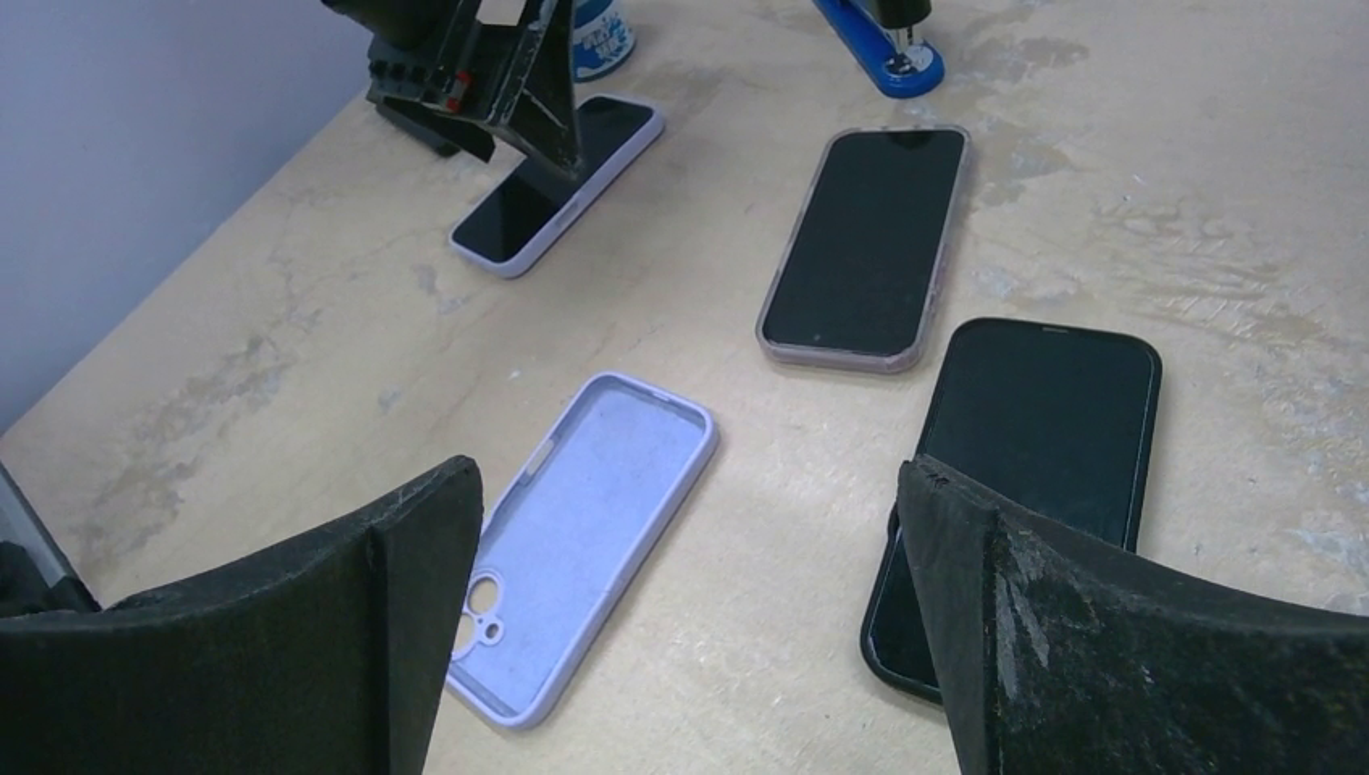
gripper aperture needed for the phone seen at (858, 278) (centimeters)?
A grasp on the phone seen at (858, 278) requires a jaw opening of about 7.4 centimeters.
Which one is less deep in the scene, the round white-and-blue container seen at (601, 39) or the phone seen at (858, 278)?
Of the round white-and-blue container seen at (601, 39) and the phone seen at (858, 278), the camera is closer to the phone.
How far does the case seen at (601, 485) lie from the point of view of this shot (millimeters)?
The estimated depth of the case seen at (601, 485) from the camera is 316 millimeters.
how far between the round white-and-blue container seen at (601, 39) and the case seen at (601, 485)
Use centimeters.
Taking depth into account, the round white-and-blue container seen at (601, 39) and the case seen at (601, 485) are 35.0 centimeters apart.
